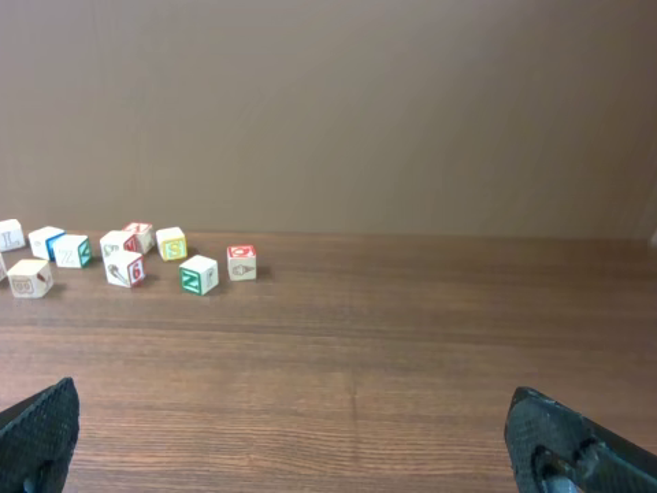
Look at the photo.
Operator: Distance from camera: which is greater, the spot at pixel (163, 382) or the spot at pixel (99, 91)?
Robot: The spot at pixel (99, 91).
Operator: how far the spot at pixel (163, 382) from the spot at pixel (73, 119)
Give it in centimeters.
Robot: 38.3 centimeters.
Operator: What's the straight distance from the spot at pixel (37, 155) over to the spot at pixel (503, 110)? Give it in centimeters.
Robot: 60.9 centimeters.
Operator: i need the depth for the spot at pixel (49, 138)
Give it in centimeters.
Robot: 54.6 centimeters.
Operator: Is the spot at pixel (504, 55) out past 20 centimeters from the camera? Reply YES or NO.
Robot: YES.
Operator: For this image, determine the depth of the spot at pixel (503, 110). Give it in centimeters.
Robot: 58.2 centimeters.
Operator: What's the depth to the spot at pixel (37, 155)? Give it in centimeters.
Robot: 55.5 centimeters.
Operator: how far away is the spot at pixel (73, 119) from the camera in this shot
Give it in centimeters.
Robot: 53.9 centimeters.
